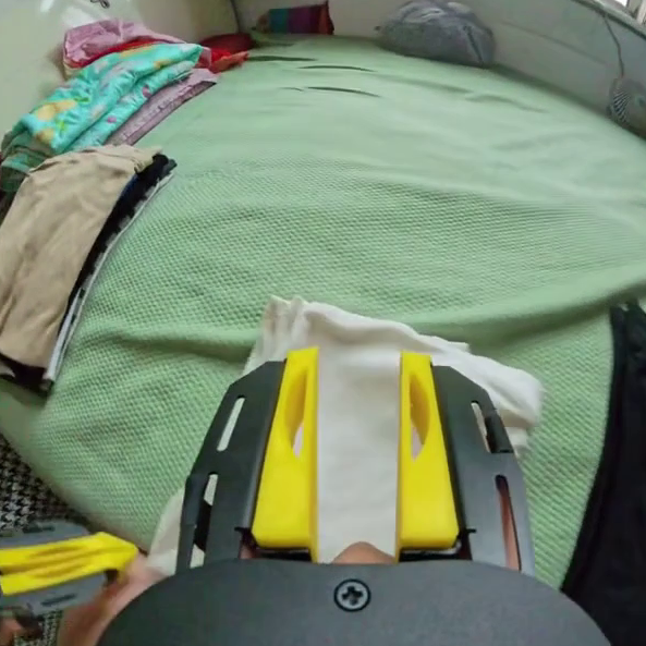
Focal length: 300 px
[request] Say the depth of pixel [399, 621]. Use cm. Digits only.
[reply] 3.3
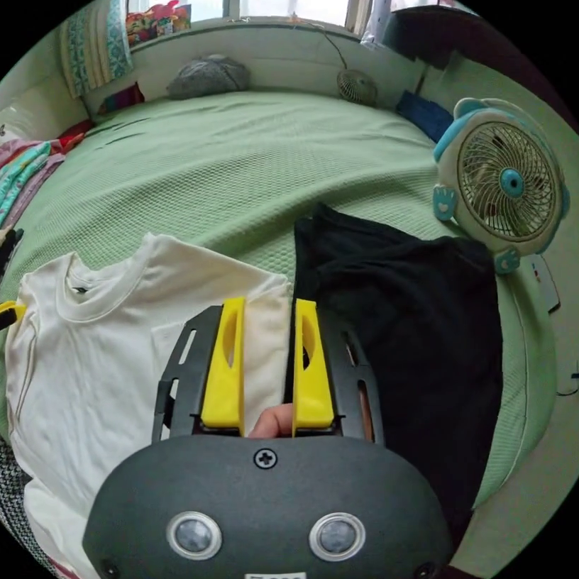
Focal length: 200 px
[request] Say the depth of pixel [326, 416]. Use cm. Digits only.
[reply] 5.8
